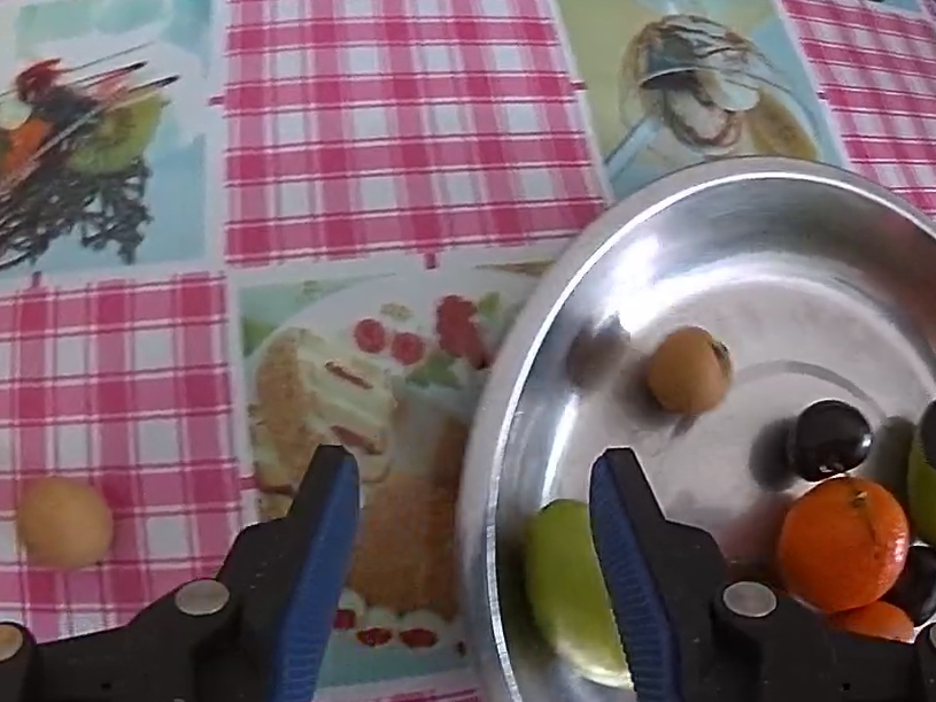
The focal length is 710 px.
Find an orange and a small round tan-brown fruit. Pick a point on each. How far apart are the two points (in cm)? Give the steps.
Orange: pixel (841, 550), depth ≈ 16.6 cm
Small round tan-brown fruit: pixel (687, 373), depth ≈ 19.6 cm
Gap across the image ≈ 6.3 cm
Depth gap = 19.6 - 16.6 = 3.0 cm
Distance = √(gap across the image² + depth gap²) = √(6.3² + 3.0²) = 7.0 cm
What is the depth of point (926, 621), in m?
0.177
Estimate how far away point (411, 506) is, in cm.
18.6
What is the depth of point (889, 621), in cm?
16.4
